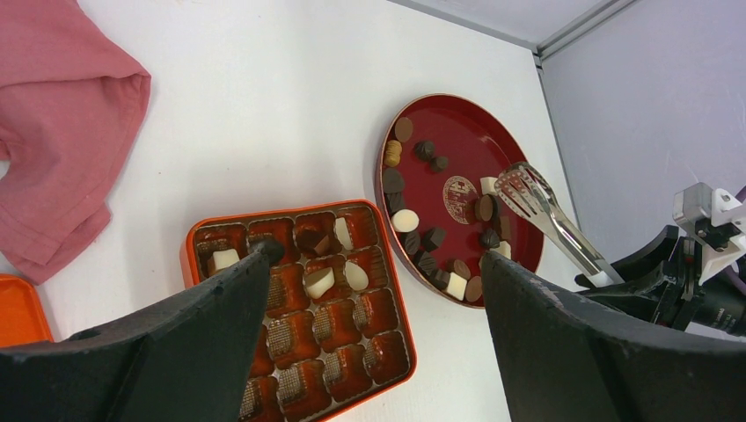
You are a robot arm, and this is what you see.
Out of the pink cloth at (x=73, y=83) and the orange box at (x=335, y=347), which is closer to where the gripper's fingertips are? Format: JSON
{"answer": "orange box"}
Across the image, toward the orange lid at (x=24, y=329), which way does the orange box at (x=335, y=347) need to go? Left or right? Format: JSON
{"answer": "left"}
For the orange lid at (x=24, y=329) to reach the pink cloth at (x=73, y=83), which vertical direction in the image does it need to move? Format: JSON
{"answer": "up"}
